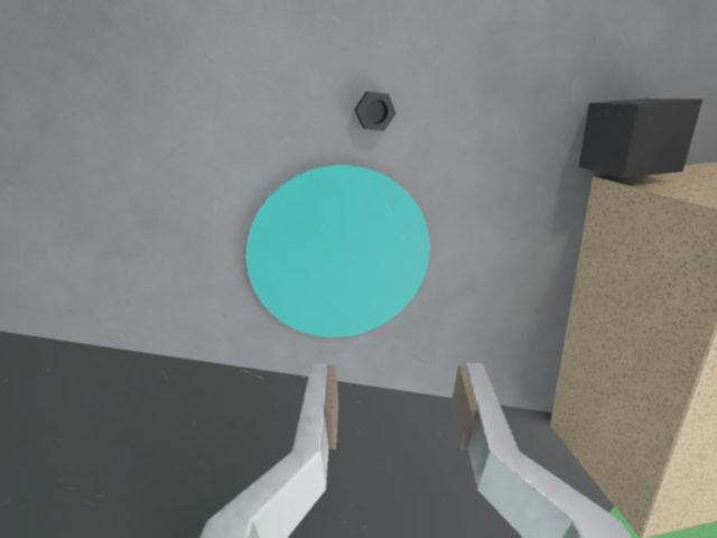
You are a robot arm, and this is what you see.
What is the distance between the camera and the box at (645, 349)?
7.8 inches

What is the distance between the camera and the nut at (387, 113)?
7.2 inches

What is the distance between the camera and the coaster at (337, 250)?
8.2 inches

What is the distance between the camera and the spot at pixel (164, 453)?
9.8 inches

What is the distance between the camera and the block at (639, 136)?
7.1 inches

